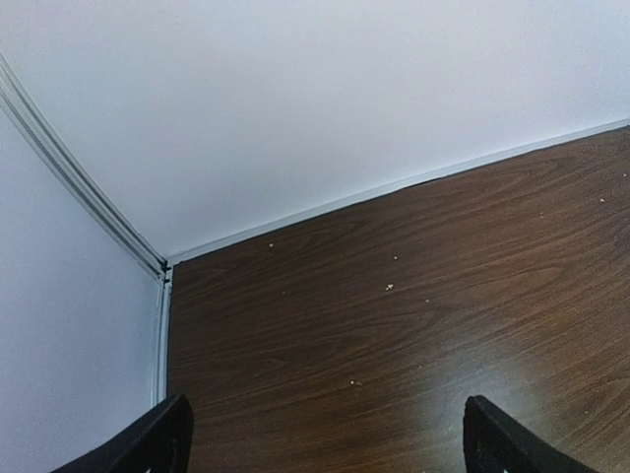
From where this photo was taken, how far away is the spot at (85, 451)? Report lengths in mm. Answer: 273 mm
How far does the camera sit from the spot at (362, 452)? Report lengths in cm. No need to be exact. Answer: 32 cm
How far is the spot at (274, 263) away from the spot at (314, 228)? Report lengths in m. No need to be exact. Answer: 0.09 m
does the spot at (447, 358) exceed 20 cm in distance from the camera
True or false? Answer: true
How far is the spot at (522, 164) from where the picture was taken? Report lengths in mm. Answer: 525 mm
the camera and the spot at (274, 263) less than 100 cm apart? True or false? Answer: true
